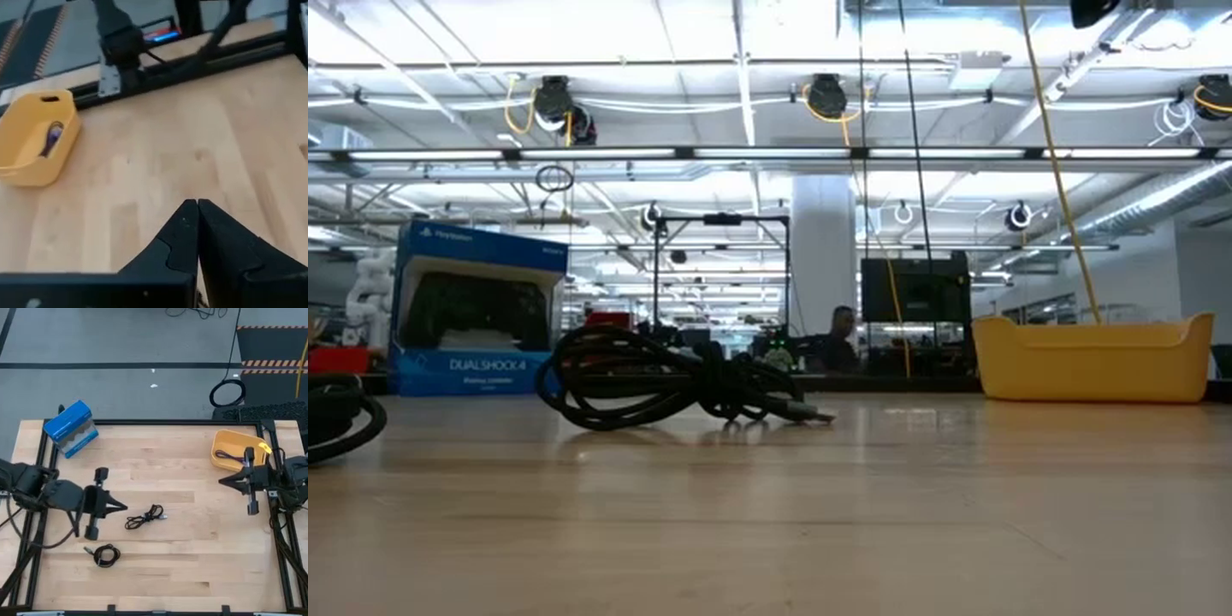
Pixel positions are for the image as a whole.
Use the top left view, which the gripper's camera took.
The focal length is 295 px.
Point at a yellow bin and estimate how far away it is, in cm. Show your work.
Position in the image: (27, 136)
Edge pixels: (7, 182), (57, 90)
Span in pixels = √((57 - 7)² + (182 - 90)²) = 105 px
Real span ≈ 21.3 cm
Depth = focal length · real span / span in pixels = 295 · 21.3 / 105 = 59.8 cm
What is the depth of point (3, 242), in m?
0.498
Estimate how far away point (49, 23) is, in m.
3.040
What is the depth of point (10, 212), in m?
0.534
